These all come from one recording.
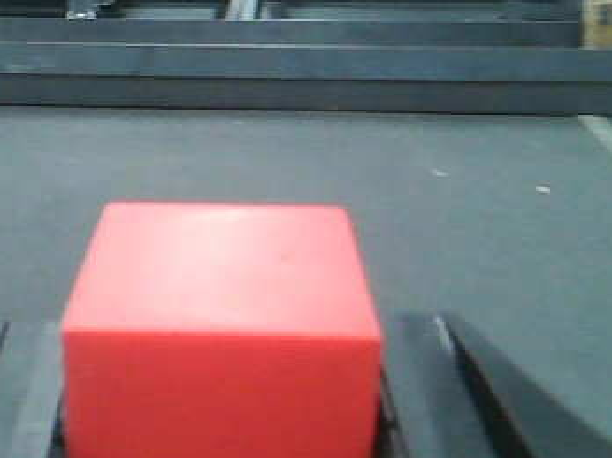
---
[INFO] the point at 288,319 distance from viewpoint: 9.2 centimetres
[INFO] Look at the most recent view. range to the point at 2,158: 86.8 centimetres
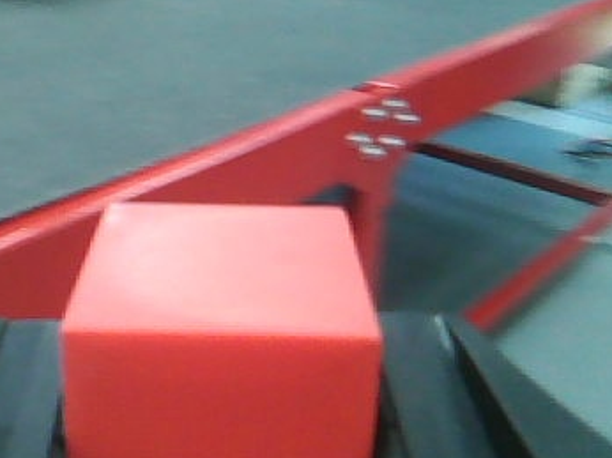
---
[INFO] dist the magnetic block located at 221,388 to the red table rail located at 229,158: 76.3 centimetres
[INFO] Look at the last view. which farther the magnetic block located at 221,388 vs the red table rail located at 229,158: the red table rail
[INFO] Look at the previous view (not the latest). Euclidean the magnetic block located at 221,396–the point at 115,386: 1.1 centimetres
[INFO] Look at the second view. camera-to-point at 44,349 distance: 10.4 centimetres
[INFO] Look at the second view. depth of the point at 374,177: 110.2 centimetres
